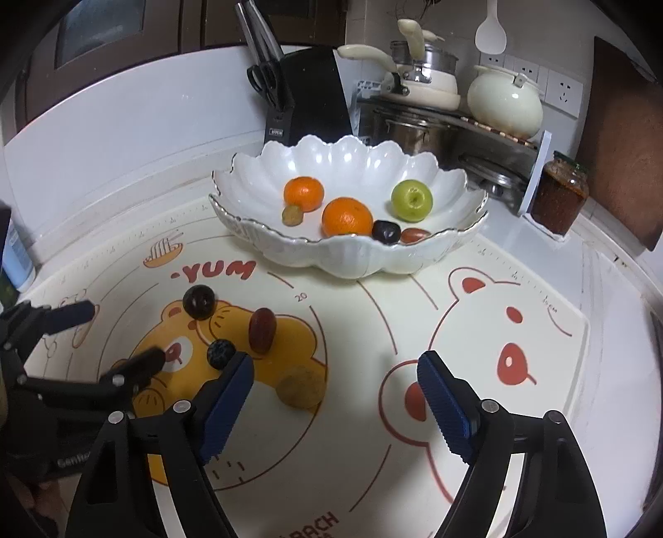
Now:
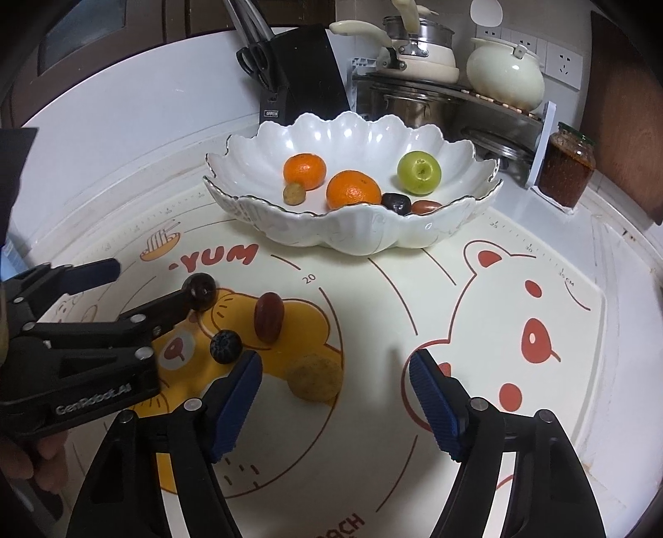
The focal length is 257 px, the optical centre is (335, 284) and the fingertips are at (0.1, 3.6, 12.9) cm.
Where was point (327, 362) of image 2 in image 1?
[312, 374]
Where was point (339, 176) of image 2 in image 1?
[335, 201]
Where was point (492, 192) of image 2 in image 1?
[477, 223]
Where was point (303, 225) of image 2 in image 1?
[297, 249]
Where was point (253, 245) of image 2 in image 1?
[251, 261]
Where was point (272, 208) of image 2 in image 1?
[271, 233]
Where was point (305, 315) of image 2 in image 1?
[295, 330]
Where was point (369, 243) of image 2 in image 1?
[357, 269]
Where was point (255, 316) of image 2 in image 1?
[250, 328]
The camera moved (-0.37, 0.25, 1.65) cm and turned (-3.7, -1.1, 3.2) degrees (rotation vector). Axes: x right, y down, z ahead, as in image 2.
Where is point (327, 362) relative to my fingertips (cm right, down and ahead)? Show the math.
Same point in image 1: (312, 374)
Lens distortion: small
With the camera's turn undone = (312, 374) rotated by (3.7, 1.1, -3.2) degrees = (322, 357)
Parallax in x = 322 - 327 = -5 px, too small to triangulate
Estimated depth ≈ 12.6 cm
Right of the camera ≈ -0.4 cm
Down from the camera ≈ 4.0 cm
From the fingertips = (right, down, depth) - fingertips = (-0.4, 4.0, 12.6) - (0.1, 3.6, 12.9) = (-0.5, 0.4, -0.3) cm
Would closing now pinch that exact spot? yes
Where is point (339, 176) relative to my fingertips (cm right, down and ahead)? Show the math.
Same point in image 1: (335, 201)
Lens distortion: small
With the camera's turn undone = (335, 201) rotated by (3.7, 1.1, -3.2) degrees = (335, 182)
Parallax in y = 182 - 176 = 6 px, too small to triangulate
Estimated depth ≈ 20.5 cm
Right of the camera ≈ 0.3 cm
Down from the camera ≈ -9.3 cm
From the fingertips = (right, down, depth) - fingertips = (0.3, -9.3, 20.5) - (0.1, 3.6, 12.9) = (0.2, -12.9, 7.6) cm
Would closing now pinch that exact spot? no
